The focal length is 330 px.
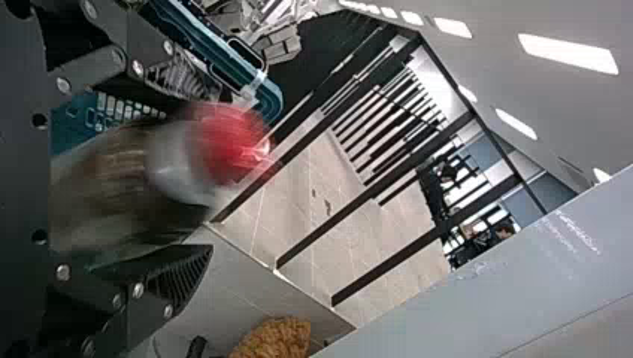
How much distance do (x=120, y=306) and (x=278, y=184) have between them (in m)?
1.546

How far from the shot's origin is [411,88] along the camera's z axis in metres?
3.134

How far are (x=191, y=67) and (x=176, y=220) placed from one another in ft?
0.227

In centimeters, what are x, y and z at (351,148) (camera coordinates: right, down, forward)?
(30.2, -29.4, 327.4)

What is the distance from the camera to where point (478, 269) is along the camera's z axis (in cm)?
13.7

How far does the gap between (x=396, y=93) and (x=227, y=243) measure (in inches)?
100.42

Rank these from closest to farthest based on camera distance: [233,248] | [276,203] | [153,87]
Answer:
[153,87] < [233,248] < [276,203]

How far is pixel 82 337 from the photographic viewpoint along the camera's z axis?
98 mm

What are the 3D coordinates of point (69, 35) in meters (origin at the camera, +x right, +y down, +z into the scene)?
(-0.082, -0.047, 0.105)

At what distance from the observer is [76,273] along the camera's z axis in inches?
3.68

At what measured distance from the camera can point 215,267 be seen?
1.152 m

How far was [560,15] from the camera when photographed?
104.63 inches

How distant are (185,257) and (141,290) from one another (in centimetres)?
2.7

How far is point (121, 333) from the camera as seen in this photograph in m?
0.109

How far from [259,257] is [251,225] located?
140 mm

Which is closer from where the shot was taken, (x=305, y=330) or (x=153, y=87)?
(x=153, y=87)

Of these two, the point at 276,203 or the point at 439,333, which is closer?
the point at 439,333

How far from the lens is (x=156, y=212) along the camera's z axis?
139mm

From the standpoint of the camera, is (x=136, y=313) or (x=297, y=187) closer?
(x=136, y=313)

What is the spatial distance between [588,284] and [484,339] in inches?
1.55

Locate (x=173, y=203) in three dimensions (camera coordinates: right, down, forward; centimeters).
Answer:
(-6.3, 1.1, 13.8)

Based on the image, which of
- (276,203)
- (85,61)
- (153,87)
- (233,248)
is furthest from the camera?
(276,203)

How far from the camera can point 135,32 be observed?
11.9 centimetres
